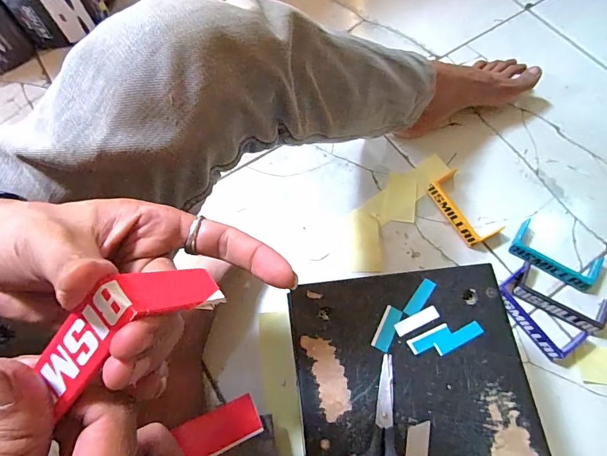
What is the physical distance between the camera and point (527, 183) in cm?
56.5

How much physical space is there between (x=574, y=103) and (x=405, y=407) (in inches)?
22.74

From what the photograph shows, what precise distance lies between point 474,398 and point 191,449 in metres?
0.274

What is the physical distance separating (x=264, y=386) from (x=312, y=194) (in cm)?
26.5

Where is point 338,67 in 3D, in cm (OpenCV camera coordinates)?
(3.1, -14.2, 34.0)

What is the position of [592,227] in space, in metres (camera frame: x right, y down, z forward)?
(0.402, 0.000, 0.534)

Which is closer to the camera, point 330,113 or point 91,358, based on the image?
point 91,358

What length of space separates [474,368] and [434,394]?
0.144 ft

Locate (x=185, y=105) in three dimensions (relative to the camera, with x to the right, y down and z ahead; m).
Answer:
(-0.068, -0.071, 0.222)

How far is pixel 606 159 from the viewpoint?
1.884 ft

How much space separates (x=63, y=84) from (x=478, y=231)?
497 mm

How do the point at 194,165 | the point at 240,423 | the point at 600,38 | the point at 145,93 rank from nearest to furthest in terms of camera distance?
the point at 145,93
the point at 194,165
the point at 240,423
the point at 600,38

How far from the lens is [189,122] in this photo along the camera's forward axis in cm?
22.7

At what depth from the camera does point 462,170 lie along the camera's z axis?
1.893 feet

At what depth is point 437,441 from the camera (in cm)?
32.3

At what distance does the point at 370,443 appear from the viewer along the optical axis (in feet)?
1.051

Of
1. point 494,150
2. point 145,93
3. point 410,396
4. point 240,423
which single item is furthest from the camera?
point 494,150

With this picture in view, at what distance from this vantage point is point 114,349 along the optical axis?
0.131 meters

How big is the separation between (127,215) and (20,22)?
65.2cm

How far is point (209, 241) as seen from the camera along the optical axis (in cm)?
20.4

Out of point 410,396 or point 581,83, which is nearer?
point 410,396

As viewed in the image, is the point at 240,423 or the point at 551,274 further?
the point at 551,274

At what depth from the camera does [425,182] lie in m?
0.566
